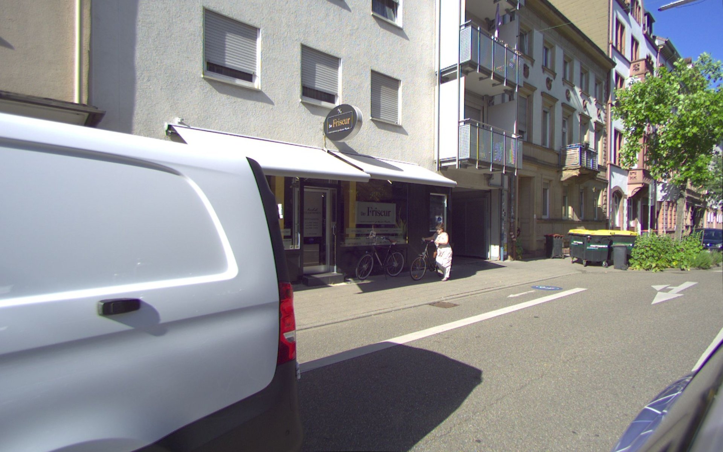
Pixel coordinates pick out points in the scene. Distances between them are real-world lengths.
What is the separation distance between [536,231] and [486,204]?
128 inches

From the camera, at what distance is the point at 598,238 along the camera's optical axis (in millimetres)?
14034

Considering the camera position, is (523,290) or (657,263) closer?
(523,290)

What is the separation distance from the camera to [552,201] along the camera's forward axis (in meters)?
18.0

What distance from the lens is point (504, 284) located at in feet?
32.1

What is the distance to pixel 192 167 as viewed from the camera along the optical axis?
1528 millimetres

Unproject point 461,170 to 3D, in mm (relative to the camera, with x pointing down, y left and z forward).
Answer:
(-1725, -3623, 12982)

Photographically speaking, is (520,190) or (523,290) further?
(520,190)

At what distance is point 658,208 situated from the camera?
3052 centimetres

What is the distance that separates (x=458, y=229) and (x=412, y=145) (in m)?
6.17

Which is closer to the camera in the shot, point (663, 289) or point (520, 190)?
point (663, 289)

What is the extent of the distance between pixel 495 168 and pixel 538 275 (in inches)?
143

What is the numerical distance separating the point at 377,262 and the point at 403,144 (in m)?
3.49

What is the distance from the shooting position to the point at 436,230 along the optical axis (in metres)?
10.2

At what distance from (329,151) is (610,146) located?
21.3 m

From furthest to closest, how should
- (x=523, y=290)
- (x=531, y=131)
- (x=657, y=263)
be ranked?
(x=531, y=131)
(x=657, y=263)
(x=523, y=290)

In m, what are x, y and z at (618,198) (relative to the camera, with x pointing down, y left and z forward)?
(-1.49, -17.41, 24.82)

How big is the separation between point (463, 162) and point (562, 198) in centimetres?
956

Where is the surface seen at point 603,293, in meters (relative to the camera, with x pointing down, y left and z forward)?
(1.56, -5.55, 8.40)

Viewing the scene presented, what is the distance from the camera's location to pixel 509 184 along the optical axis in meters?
15.1

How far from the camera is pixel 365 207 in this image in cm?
1020

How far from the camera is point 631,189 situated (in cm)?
2568

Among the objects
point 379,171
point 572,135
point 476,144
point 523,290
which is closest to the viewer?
point 379,171
